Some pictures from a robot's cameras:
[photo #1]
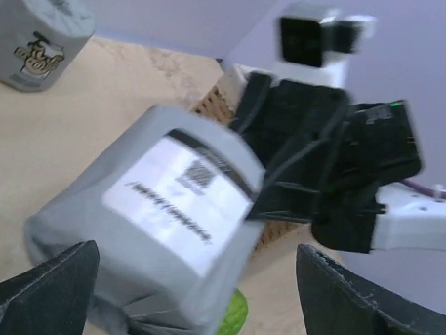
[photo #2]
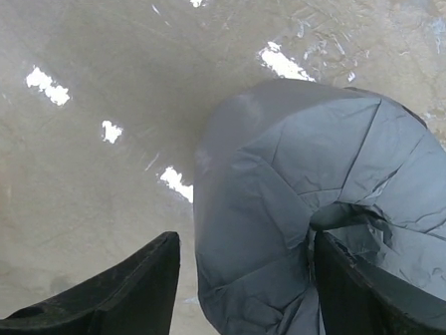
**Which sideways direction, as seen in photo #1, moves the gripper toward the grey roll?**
left

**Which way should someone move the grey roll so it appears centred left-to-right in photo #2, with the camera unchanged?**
left

